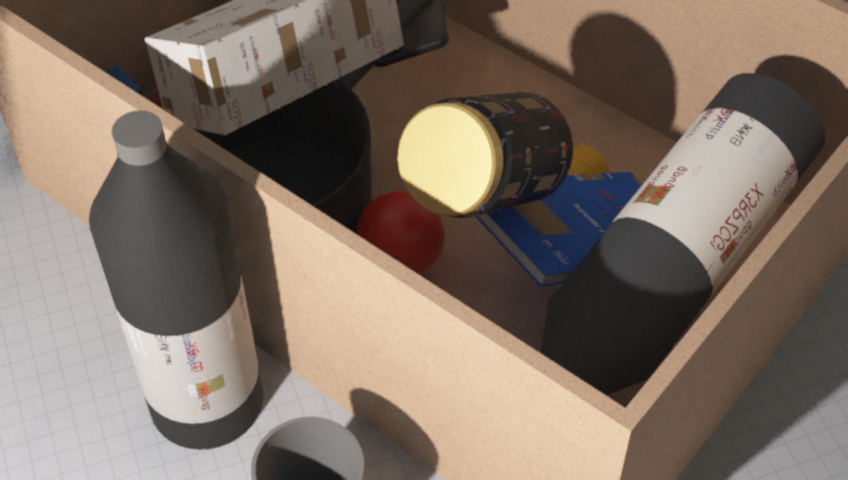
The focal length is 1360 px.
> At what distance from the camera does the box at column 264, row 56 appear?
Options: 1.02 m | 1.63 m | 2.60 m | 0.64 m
1.02 m
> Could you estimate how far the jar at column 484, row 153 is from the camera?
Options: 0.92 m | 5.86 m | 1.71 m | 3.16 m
0.92 m
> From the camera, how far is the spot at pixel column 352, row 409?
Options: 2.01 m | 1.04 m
1.04 m
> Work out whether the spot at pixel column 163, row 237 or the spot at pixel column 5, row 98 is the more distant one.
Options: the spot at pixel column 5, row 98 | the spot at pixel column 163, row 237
the spot at pixel column 5, row 98
